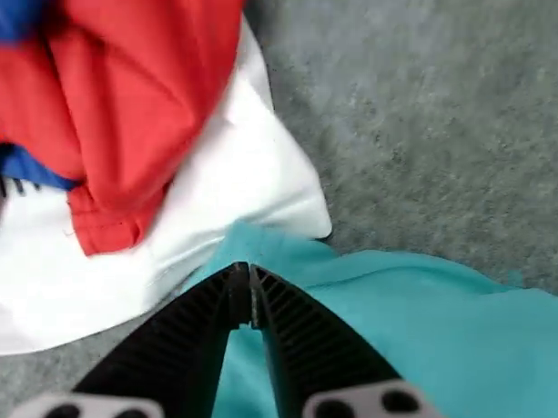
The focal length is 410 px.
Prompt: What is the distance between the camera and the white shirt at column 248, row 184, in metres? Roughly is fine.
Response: 0.15

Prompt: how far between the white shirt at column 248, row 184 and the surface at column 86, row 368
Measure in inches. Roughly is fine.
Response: 4

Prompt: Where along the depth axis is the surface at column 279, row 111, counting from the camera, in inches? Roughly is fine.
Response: 6

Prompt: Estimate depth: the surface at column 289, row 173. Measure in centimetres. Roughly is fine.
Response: 15

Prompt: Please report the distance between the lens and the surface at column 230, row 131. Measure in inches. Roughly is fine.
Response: 6

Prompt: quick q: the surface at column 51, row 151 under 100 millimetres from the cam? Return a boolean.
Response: false

